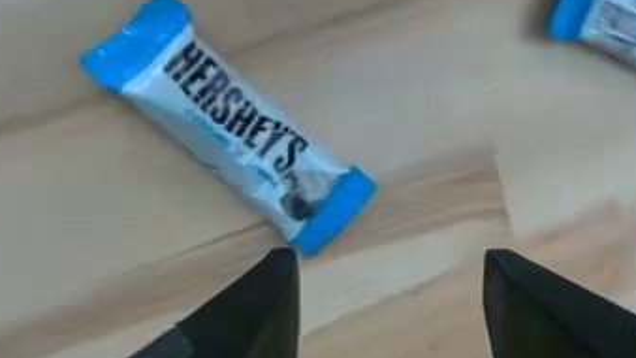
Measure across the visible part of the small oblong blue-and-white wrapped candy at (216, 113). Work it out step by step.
Actual size ≈ 9.3 cm
Opposite edges: (122, 26), (341, 230)
Size in the image = √((341 − 122)² + (230 − 26)²) = 299 px
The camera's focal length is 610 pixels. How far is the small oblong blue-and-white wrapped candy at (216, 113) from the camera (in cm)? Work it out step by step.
Depth = focal length × actual size ÷ size in the image = 610 × 9.3 ÷ 299 = 19.0 cm
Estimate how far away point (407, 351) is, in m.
0.228
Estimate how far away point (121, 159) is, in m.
0.189
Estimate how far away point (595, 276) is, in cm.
24.8
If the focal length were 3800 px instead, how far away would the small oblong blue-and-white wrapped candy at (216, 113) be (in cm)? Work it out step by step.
Depth = focal length × actual size ÷ size in the image = 3800 × 9.3 ÷ 299 = 118.2 cm
